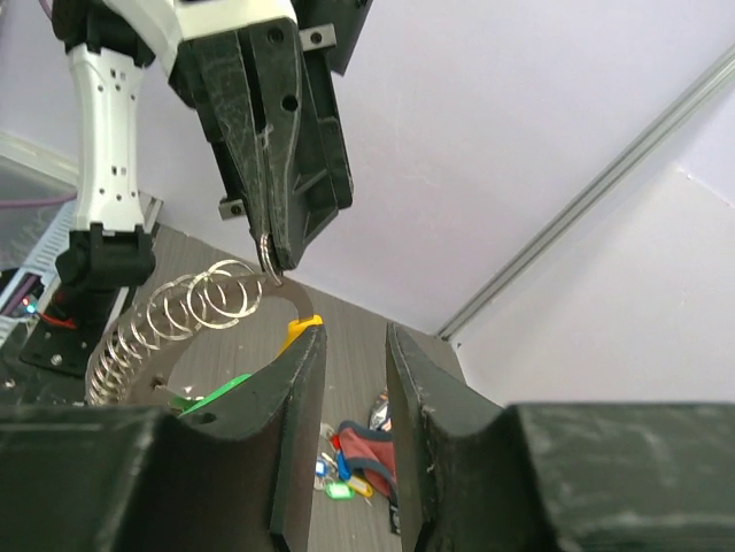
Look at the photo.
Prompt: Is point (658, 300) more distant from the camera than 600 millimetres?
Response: yes

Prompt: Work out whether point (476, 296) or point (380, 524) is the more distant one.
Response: It's point (476, 296).

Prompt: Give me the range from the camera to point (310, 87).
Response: Roughly 246 millimetres from the viewpoint.

